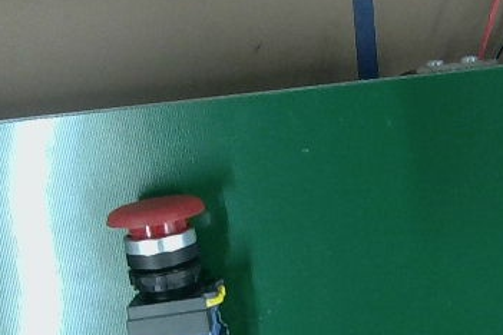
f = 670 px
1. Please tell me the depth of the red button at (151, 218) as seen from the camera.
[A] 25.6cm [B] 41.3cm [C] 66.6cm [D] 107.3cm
A
